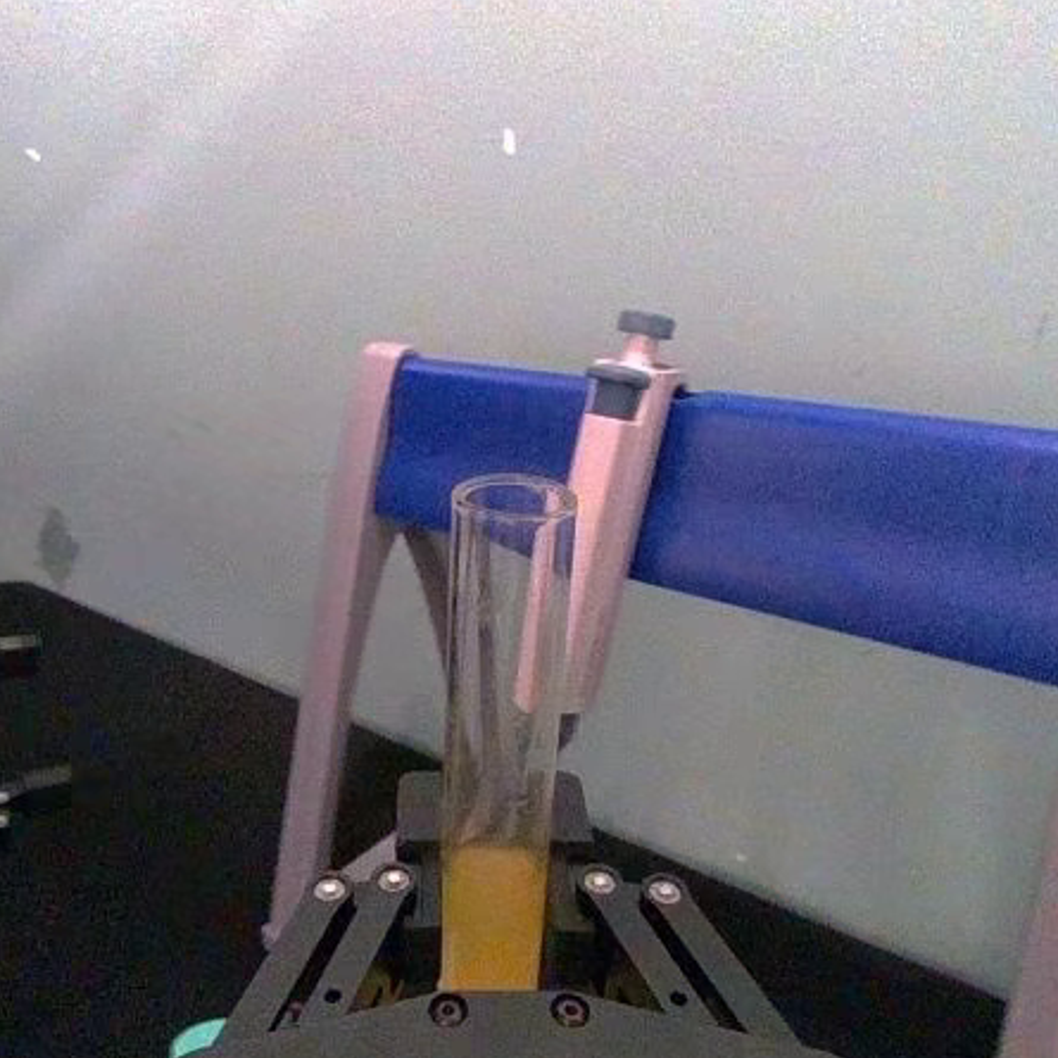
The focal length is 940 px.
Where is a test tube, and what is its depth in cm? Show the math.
Position in the image: (512, 719)
Edge pixels: (446, 730), (558, 734)
Span in pixels = sqrt((558 - 446)**2 + (734 - 730)**2) = 112 px
True span ~ 1.5 cm
Depth = focal length * true span / span in pixels = 940 * 1.5 / 112 = 12.6 cm
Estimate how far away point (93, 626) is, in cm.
77.2
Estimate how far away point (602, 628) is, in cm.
31.2
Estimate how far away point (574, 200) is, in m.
0.448
